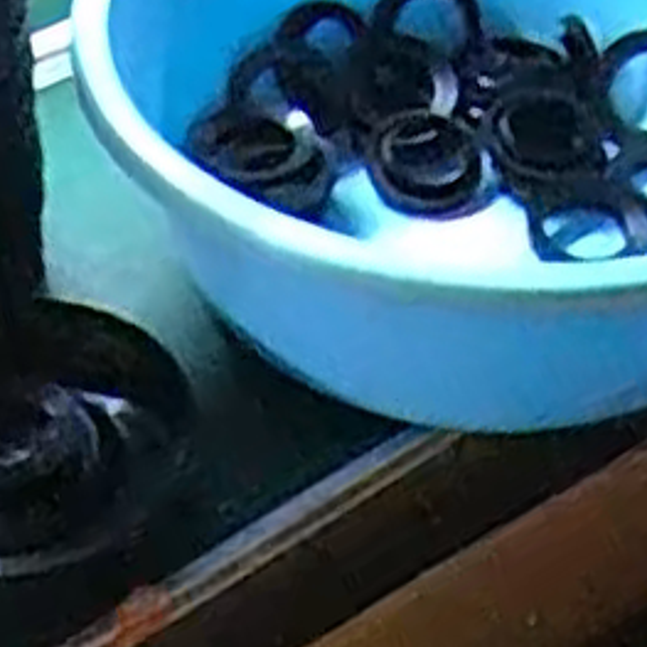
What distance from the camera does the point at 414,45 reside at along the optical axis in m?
0.865

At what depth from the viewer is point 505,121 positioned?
2.739 feet

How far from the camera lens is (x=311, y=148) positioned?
30.91 inches

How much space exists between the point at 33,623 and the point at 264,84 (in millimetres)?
355

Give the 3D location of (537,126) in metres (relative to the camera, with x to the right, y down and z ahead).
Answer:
(0.115, -0.105, 0.832)

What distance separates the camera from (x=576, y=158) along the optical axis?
2.686 feet

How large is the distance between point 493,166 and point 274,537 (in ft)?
0.881

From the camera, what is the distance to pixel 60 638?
0.615 m

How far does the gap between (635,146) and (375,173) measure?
5.66 inches

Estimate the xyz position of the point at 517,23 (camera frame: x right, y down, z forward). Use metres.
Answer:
(0.107, -0.166, 0.859)

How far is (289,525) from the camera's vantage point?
657mm

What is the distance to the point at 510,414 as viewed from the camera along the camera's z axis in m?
0.686

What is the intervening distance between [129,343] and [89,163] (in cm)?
9.7

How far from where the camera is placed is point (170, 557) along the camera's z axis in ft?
2.058

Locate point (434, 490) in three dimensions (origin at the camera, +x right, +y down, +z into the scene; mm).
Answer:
(53, 81, 728)

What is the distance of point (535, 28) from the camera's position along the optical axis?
855 mm

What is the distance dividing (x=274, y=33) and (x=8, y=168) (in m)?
0.192
